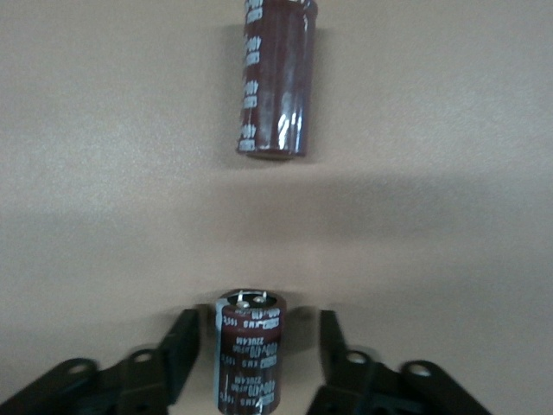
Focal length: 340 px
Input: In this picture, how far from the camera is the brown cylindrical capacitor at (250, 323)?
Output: 133 mm
